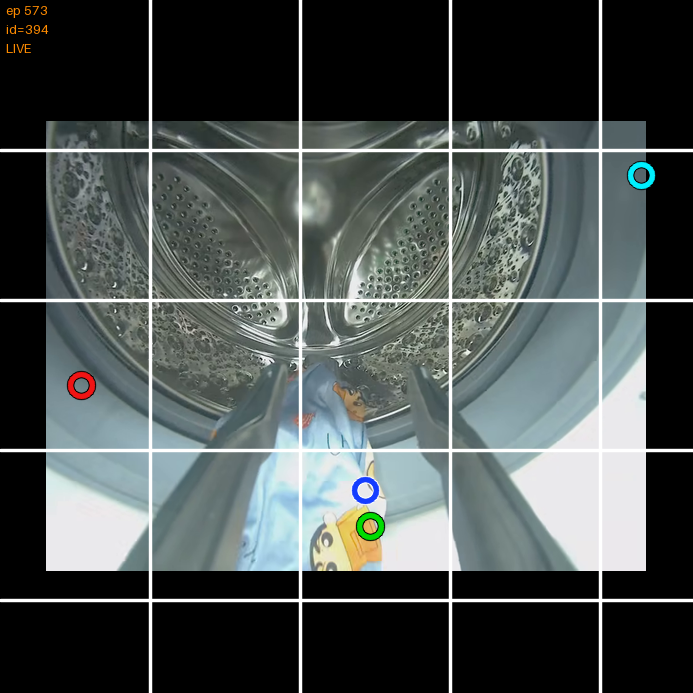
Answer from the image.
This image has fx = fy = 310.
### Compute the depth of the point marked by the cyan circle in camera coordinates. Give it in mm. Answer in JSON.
{"estimate_mm": 108}

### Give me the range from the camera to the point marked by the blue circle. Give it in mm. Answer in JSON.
{"estimate_mm": 216}

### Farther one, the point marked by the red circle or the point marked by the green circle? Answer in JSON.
{"estimate": "point marked by the green circle"}

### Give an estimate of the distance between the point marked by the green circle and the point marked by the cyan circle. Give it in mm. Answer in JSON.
{"estimate_mm": 234}

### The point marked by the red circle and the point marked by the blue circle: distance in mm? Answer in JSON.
{"estimate_mm": 187}

